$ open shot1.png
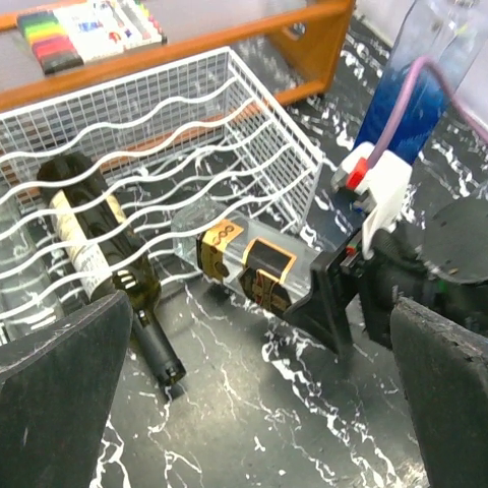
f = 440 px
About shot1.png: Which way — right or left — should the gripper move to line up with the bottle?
left
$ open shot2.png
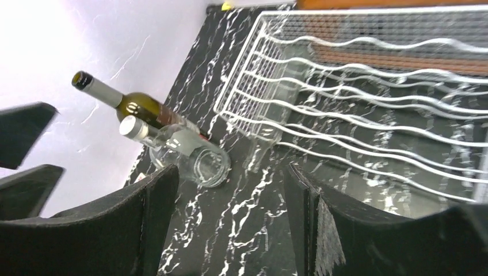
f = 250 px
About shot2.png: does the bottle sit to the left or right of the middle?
left
